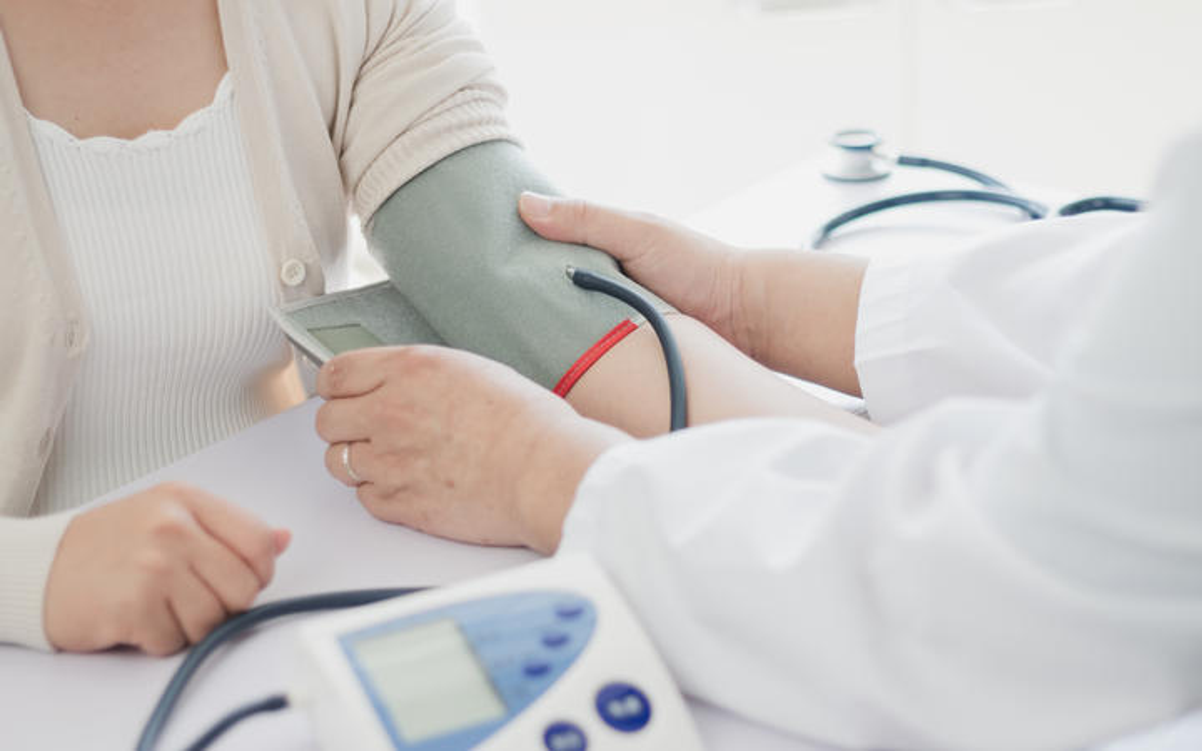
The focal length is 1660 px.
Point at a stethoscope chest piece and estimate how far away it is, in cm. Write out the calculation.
Position in the image: (857, 157)
Edge pixels: (827, 156), (893, 159)
Size in the image = √((893 − 827)² + (159 − 156)²) = 66 px
Real size ≈ 4.7 cm
Distance = focal length × real size ÷ size in the image = 1660 × 4.7 ÷ 66 = 118.2 cm
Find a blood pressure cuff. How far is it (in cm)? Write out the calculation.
Position in the image: (491, 269)
Edge pixels: (394, 192), (598, 356)
Size in the image = √((598 − 394)² + (356 − 192)²) = 262 px
Real size ≈ 13.7 cm
Distance = focal length × real size ÷ size in the image = 1660 × 13.7 ÷ 262 = 86.8 cm
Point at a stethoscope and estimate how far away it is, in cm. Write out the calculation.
Position in the image: (882, 162)
Edge pixels: (825, 169), (1142, 209)
Size in the image = √((1142 − 825)² + (209 − 169)²) = 320 px
Real size ≈ 22.3 cm
Distance = focal length × real size ÷ size in the image = 1660 × 22.3 ÷ 320 = 115.7 cm
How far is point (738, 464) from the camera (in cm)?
65.7
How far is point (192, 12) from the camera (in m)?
0.898
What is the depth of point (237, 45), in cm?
89.3
